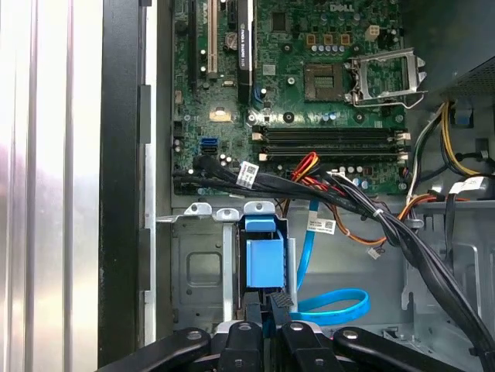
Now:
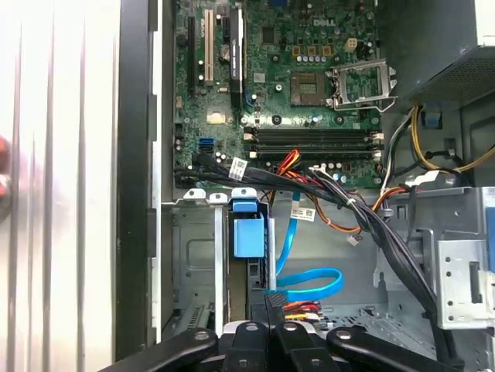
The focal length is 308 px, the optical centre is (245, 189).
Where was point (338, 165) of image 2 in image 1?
[358, 169]
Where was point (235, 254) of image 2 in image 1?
[248, 283]
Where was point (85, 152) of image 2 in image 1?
[72, 153]
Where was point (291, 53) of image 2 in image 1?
[304, 41]
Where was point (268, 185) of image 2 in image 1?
[283, 194]
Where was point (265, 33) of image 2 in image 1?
[275, 20]
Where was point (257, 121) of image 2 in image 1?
[266, 118]
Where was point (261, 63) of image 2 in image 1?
[270, 53]
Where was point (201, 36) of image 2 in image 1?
[203, 23]
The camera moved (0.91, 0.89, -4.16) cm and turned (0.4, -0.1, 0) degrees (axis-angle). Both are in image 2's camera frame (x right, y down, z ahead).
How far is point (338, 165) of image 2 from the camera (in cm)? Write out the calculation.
Same point in image 1: (358, 169)
Lens distortion: small
With the camera's turn undone = (358, 169) rotated by (-0.4, 0.1, 0) degrees = (359, 171)
Disparity in x = 359 - 338 = 21 px
Pixels from centre = 359 - 245 = 114 px
Depth = (focal length * move right - pixels from centre * move ahead) / disparity = (308 * 0.91 - 114 * (-4.16)) / 21 = (280.28 - (-474.24)) / 21 = 754.52 / 21 = 35.9 cm
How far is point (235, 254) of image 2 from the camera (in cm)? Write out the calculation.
Same point in image 1: (248, 283)
Lens distortion: small
With the camera's turn undone = (248, 283) rotated by (-0.4, 0.1, 0) degrees = (249, 285)
Disparity in y = 285 - 254 = 31 px
Pixels from centre = 285 - 189 = 96 px
Depth = (focal length * move down - pixels from centre * move ahead) / disparity = (308 * 0.89 - 96 * (-4.16)) / 31 = (274.12 - (-399.36)) / 31 = 673.48 / 31 = 21.7 cm
